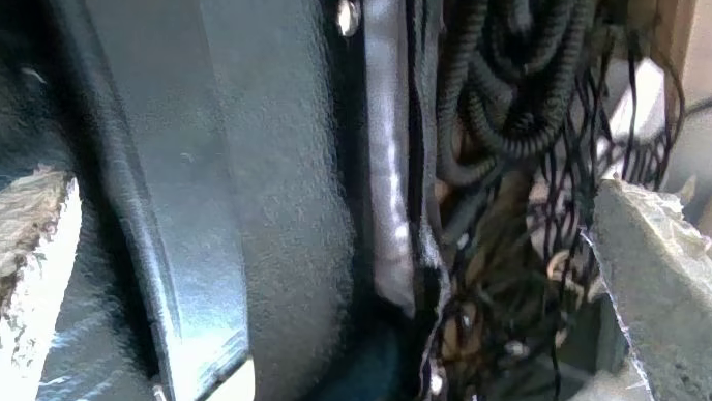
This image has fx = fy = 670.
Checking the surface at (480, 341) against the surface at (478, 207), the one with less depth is the surface at (478, 207).
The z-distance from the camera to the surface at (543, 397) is 721 mm.
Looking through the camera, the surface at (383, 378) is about 253 mm away.
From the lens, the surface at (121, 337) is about 155 mm away.
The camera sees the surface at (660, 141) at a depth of 785 mm.
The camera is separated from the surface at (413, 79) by 202 mm.
